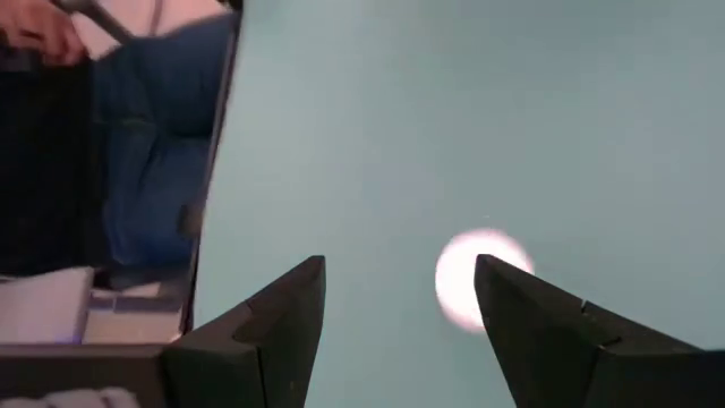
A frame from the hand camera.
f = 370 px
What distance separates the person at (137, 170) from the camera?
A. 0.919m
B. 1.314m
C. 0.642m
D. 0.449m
D.
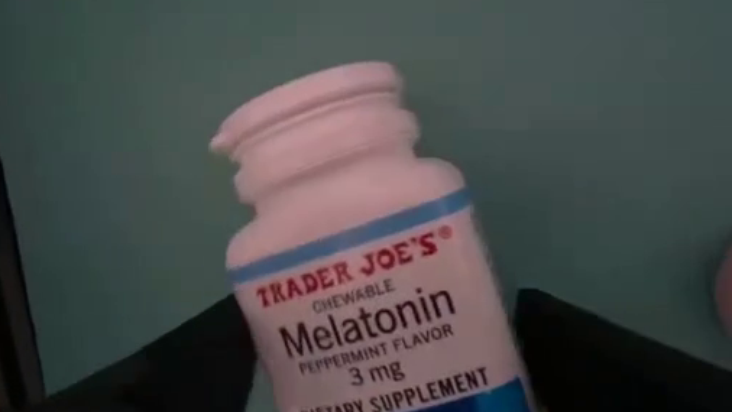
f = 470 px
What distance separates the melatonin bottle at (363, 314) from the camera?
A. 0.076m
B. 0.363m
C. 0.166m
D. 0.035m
A.
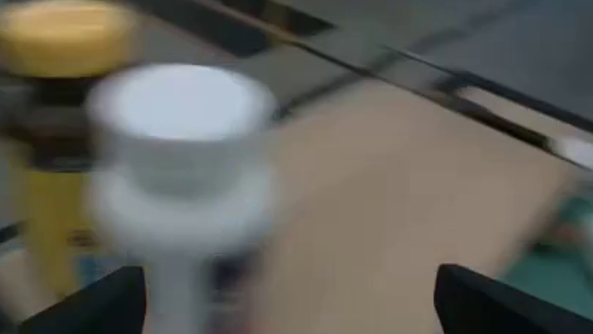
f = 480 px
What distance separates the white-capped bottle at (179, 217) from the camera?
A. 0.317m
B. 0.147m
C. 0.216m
B.
